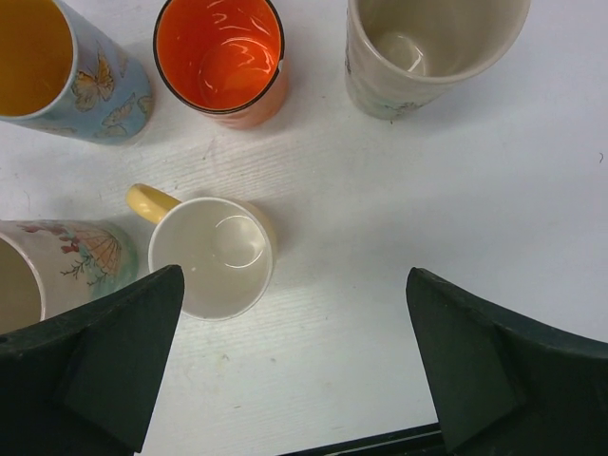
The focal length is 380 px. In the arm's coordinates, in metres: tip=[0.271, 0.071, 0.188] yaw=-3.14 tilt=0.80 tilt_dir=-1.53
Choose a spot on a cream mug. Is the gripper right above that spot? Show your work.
Cream mug: pixel (427, 38)
Going straight down, the gripper lands at: (305, 233)
Gap right in the image ≈ 0.098 m
Gap up in the image ≈ 0.160 m
Image right, in the arm's axes = (cos(yaw), sin(yaw)) = (cos(-3.14), sin(-3.14)) = (-1.000, -0.002)
Image up, in the arm's axes = (-sin(yaw), cos(yaw)) = (0.002, -1.000)
Move = gap right · image right + gap up · image up = 0.098 · (-1.000, -0.002) + 0.160 · (0.002, -1.000) = (-0.098, -0.160) m
Target = tip + move = (0.271, 0.071) + (-0.098, -0.160) = (0.173, -0.089) m
Length of the move = √((-0.098)² + (-0.160)²) = 0.188 m
Lined up (within 0.02 m)? 0.188 ≥ 0.02, so no
